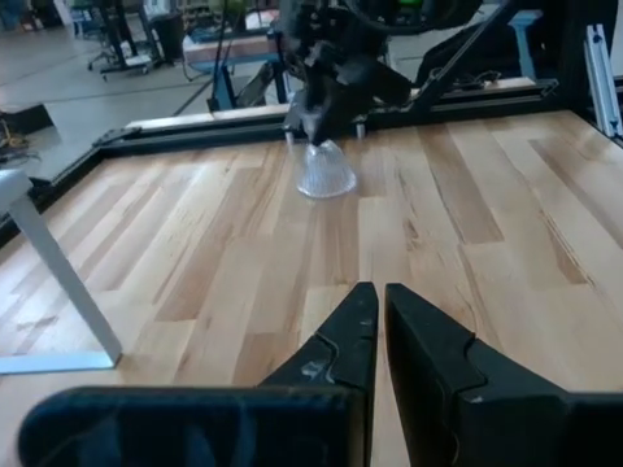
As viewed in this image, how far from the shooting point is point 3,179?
0.786 ft

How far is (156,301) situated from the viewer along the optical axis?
38.0 cm

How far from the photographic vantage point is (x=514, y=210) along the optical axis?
1.317 feet

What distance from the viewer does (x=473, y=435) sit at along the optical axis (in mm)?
51

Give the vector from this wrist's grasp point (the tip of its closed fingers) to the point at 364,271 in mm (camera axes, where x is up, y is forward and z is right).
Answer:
(-13, 257, 28)

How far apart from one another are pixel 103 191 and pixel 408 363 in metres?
0.62

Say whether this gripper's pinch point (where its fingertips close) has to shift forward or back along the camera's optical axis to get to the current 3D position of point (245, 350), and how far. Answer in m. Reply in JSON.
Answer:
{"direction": "forward", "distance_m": 0.204}

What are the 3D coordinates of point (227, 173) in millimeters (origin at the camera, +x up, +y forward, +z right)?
(83, 592, -114)

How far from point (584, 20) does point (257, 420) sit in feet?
2.22

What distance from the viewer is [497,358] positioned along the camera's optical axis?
6.5cm

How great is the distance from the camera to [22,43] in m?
5.28

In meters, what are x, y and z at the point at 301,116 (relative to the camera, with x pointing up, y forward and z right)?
(0.129, 0.466, -0.010)

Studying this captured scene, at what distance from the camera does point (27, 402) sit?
1.011 ft

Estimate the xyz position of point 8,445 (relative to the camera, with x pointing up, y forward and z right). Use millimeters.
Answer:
(-136, 280, -194)

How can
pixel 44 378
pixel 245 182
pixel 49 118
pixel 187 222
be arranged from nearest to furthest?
pixel 44 378
pixel 187 222
pixel 245 182
pixel 49 118

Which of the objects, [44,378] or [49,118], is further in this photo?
[49,118]

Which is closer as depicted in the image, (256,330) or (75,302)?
(75,302)

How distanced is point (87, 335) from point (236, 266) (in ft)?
0.44

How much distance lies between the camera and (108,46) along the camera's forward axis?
5179 millimetres

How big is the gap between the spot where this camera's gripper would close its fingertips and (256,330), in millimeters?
235

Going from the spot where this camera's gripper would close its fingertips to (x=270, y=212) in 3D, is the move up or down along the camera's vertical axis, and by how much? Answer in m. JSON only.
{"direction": "up", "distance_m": 0.045}

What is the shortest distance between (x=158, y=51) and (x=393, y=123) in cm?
528.6

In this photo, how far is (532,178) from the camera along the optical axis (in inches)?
17.62

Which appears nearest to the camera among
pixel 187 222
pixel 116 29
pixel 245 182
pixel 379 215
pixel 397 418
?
pixel 397 418

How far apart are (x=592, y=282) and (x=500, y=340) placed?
0.10 metres

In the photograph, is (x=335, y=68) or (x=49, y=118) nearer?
(x=335, y=68)

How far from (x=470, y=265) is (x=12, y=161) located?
389.1 centimetres
